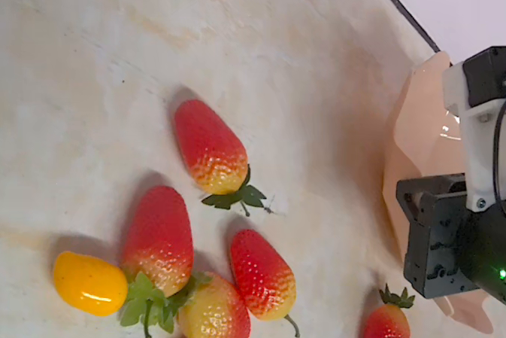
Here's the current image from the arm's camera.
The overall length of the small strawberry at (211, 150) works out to seven centimetres.
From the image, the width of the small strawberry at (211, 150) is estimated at four centimetres.
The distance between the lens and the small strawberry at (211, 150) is thirty centimetres.
